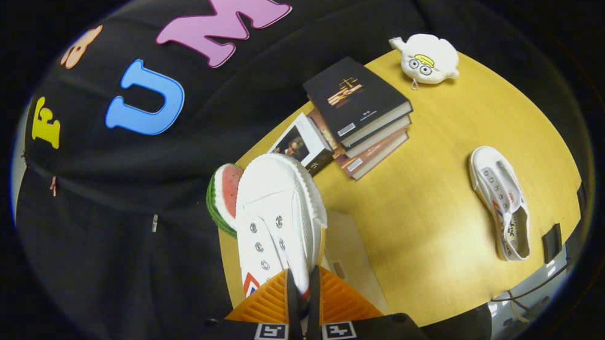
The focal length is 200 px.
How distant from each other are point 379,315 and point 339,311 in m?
0.020

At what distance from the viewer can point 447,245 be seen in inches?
11.00

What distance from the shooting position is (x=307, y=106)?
675 millimetres

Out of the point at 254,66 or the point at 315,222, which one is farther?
the point at 254,66

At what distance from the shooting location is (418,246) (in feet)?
1.050

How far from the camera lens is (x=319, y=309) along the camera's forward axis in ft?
0.241

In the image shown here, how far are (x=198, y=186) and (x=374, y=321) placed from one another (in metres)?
1.012

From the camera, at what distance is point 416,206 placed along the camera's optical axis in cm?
35.6

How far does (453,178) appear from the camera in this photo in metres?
0.320

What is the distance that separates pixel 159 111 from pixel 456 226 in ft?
3.088

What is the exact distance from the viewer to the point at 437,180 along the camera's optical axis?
34.3 cm

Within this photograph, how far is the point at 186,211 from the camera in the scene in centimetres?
93.1

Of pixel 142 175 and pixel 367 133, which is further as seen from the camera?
pixel 142 175

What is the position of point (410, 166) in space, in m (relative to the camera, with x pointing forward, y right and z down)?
(0.395, 0.237, -0.015)

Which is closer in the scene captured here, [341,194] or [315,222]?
[315,222]

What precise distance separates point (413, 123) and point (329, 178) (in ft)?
0.894

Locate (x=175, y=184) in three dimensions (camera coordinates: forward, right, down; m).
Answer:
(0.839, -0.624, 0.067)

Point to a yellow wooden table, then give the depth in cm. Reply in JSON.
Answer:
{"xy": [440, 206], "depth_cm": 32.1}
